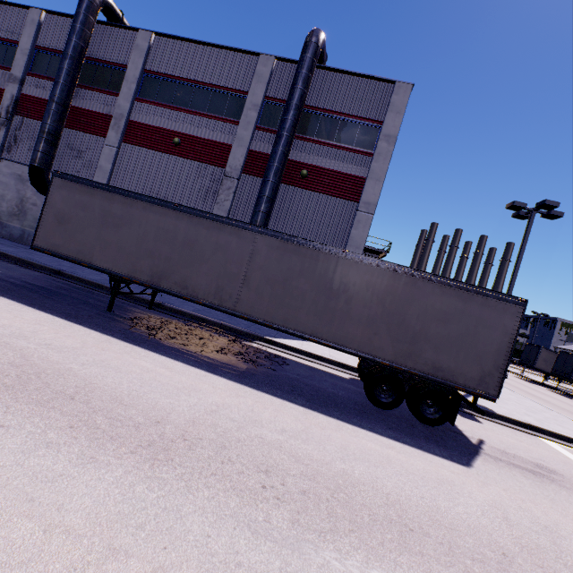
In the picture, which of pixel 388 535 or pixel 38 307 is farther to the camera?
pixel 38 307

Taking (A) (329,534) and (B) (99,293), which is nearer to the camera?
(A) (329,534)

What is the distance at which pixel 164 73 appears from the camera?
17.7 metres

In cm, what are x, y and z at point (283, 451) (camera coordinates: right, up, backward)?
(-5, -260, -451)

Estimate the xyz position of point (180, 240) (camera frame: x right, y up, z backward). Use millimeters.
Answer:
(-3376, 1467, -9117)

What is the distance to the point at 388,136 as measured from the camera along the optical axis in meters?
15.8

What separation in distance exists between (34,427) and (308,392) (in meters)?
5.57

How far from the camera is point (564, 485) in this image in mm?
6508

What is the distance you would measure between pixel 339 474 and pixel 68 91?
23.2m

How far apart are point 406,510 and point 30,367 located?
6197 mm

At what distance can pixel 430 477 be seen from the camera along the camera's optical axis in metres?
5.07

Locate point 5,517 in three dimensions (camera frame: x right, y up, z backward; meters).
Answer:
(-2.32, -1.91, -2.37)

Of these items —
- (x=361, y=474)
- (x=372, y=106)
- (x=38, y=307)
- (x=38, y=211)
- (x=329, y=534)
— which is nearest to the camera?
(x=329, y=534)

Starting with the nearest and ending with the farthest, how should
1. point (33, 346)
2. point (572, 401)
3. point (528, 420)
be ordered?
point (33, 346) → point (528, 420) → point (572, 401)

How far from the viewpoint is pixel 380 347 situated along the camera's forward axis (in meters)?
8.06

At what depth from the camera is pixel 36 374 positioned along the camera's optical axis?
457cm

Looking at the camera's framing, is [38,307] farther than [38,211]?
No

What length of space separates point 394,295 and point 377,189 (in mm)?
9719

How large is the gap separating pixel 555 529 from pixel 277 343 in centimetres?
857

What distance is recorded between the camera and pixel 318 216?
16312 mm

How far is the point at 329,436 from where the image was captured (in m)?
5.48

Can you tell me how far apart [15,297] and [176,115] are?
1433 cm

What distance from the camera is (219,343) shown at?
977 centimetres
